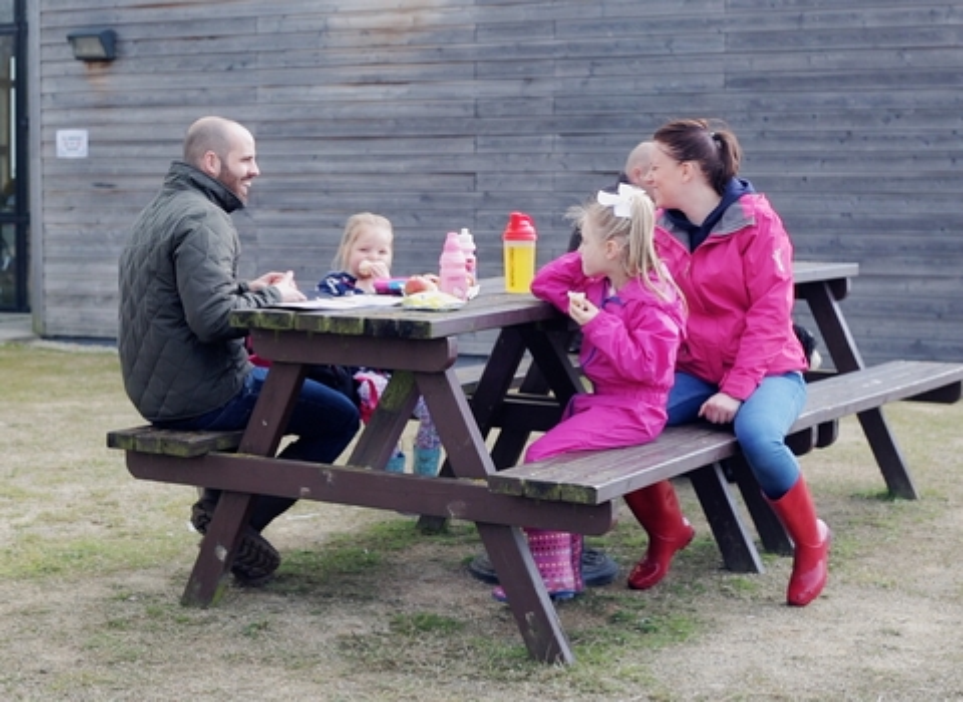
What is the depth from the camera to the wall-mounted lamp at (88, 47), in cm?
1216.4
